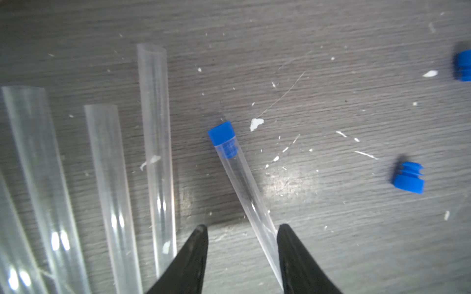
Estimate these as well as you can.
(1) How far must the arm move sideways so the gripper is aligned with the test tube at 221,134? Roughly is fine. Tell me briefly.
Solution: 1 cm to the left, roughly.
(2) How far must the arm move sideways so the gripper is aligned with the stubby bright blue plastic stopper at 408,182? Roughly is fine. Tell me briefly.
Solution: 13 cm to the right, roughly.
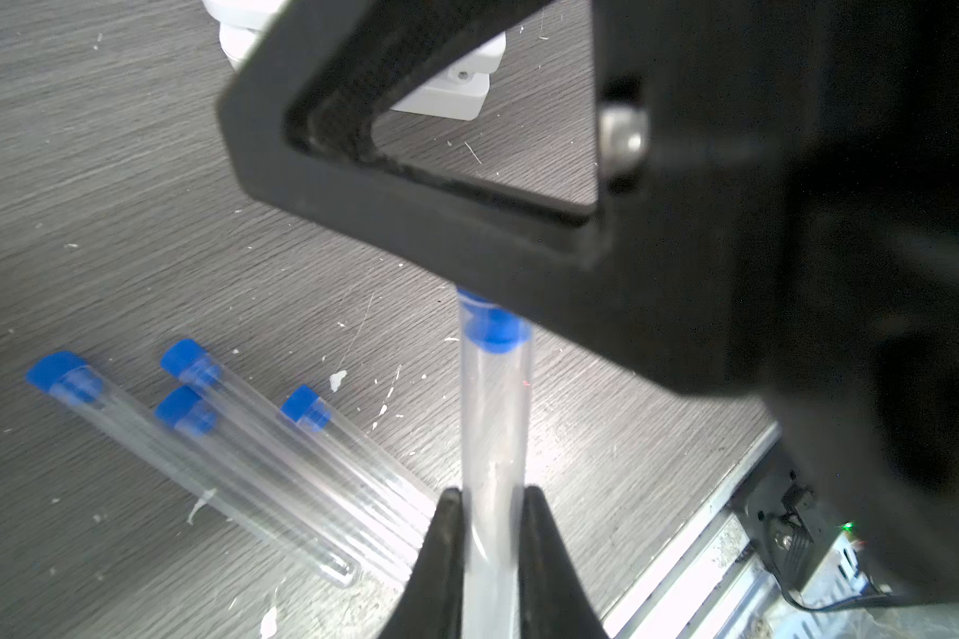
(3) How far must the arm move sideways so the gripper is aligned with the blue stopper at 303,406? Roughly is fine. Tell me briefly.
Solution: 9 cm to the left, roughly.
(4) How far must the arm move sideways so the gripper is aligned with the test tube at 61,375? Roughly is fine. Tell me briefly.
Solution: 18 cm to the left, roughly.
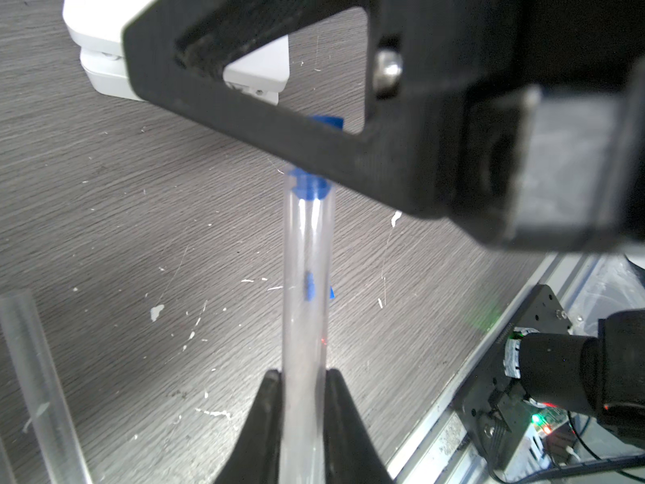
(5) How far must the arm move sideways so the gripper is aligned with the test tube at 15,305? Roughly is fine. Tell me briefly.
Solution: 16 cm to the left, roughly.
